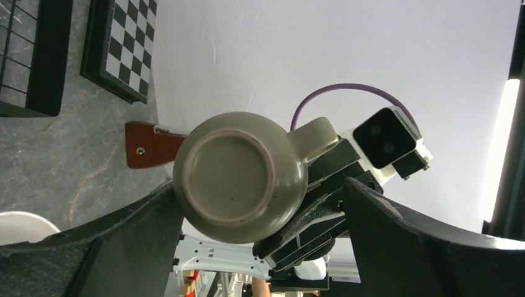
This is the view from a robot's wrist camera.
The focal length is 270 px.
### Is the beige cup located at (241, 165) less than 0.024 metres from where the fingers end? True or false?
False.

